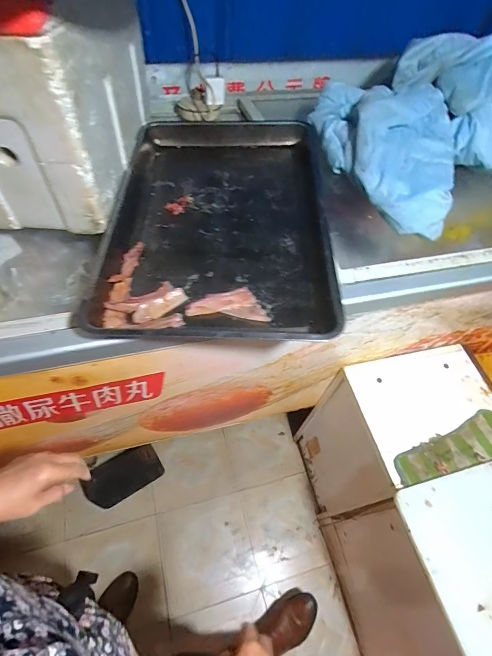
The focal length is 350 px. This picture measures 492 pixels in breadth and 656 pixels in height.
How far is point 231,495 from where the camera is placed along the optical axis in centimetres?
134.1

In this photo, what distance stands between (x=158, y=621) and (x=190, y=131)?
1469 millimetres

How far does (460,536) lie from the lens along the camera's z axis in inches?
27.15

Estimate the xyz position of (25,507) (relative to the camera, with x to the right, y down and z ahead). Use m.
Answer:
(-0.276, 0.225, 0.434)

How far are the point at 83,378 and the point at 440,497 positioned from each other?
746 millimetres

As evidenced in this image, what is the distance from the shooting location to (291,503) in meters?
1.325

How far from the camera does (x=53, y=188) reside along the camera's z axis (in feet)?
1.946

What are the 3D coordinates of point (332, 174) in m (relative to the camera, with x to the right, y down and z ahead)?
(0.212, -0.377, 0.858)

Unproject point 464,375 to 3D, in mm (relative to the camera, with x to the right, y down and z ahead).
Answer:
(576, 126, 926)

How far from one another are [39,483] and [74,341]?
8.09 inches

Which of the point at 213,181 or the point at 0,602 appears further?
the point at 213,181

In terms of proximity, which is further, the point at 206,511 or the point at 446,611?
the point at 206,511

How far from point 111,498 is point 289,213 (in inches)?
46.89

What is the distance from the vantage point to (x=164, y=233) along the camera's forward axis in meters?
0.707

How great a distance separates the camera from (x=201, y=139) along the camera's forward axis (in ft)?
2.881

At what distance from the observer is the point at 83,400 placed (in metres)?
0.713

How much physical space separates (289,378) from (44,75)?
29.10 inches

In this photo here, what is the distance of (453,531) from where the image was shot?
69.3 cm

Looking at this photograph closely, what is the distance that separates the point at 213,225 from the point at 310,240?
7.83 inches

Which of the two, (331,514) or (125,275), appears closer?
(125,275)

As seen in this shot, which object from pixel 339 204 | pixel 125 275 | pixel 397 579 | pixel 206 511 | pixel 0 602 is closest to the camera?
pixel 0 602

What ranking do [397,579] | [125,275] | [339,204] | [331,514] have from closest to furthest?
[125,275]
[339,204]
[397,579]
[331,514]

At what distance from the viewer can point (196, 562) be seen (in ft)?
3.960
